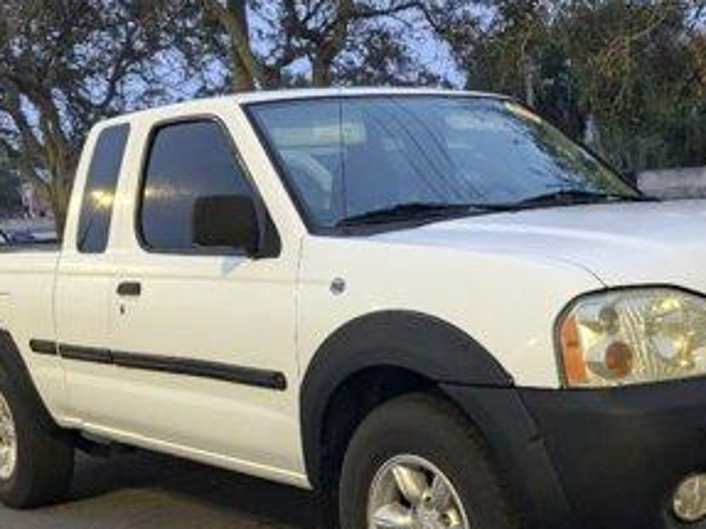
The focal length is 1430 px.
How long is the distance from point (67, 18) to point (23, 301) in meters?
16.6

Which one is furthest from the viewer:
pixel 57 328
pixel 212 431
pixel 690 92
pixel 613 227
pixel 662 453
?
pixel 690 92

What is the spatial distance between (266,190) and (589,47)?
40.2 feet

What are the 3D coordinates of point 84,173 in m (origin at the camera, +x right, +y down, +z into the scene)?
(-1.15, -0.39, 6.25)

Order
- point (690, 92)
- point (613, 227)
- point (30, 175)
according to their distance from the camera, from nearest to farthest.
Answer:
point (613, 227) < point (690, 92) < point (30, 175)

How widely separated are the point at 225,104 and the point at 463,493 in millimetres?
1986

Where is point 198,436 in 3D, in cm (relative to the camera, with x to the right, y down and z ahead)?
(-58, 64, 532)

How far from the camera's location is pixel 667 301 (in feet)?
12.4

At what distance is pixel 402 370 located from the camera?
14.1 ft

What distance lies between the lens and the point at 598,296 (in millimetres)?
3750

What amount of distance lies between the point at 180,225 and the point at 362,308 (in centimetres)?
137

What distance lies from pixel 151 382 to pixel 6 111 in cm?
2277

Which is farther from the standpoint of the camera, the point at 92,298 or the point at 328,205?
the point at 92,298

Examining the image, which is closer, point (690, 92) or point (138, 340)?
point (138, 340)

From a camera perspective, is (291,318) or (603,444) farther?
(291,318)

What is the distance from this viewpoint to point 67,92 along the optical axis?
25073mm

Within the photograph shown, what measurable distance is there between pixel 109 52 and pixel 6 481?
1832 centimetres

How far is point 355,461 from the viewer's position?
439 centimetres

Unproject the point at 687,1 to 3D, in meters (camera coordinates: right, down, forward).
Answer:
(3.57, -2.80, 15.32)

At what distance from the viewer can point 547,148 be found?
5668 mm

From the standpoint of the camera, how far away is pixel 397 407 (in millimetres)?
4237

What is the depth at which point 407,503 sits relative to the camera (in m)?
4.32

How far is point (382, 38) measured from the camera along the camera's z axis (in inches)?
854
